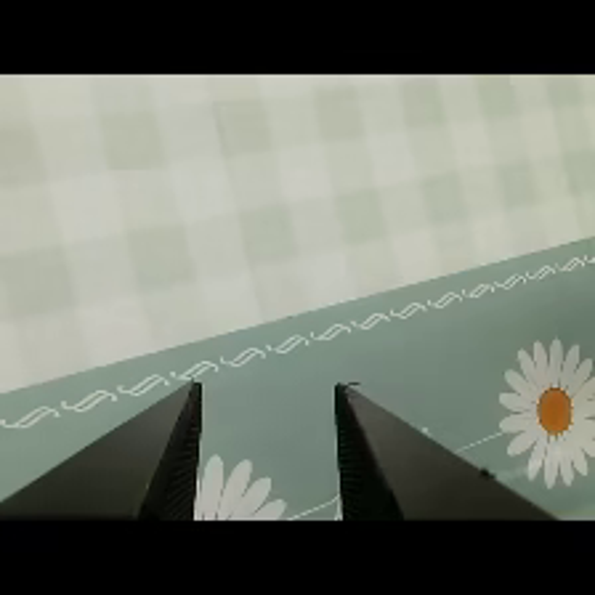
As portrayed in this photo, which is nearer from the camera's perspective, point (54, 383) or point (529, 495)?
point (54, 383)

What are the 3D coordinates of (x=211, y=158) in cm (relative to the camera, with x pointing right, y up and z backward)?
(-4.4, 10.1, -43.0)

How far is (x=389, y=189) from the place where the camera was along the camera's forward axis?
0.484 meters

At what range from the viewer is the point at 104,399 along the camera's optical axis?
0.390 metres

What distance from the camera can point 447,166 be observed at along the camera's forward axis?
50.8cm

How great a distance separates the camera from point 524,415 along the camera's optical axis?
0.522 metres

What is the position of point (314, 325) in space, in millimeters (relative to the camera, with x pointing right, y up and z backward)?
(26, -12, -451)

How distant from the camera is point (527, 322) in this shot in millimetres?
531

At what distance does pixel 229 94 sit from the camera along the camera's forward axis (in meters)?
0.439

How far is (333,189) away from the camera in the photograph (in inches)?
18.30

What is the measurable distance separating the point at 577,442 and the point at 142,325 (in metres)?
0.382

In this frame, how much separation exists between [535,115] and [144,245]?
0.361 m

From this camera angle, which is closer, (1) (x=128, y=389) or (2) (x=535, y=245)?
(1) (x=128, y=389)

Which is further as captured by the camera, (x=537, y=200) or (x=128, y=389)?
(x=537, y=200)

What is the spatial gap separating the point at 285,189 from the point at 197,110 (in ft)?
0.263

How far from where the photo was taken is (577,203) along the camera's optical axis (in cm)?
56.3

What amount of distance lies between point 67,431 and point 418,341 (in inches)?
10.22

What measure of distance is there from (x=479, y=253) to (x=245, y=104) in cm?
22.1

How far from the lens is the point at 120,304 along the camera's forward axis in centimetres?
39.8

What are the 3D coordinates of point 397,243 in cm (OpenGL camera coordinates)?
(9.1, 4.9, -48.4)

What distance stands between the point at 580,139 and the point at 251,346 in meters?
0.365
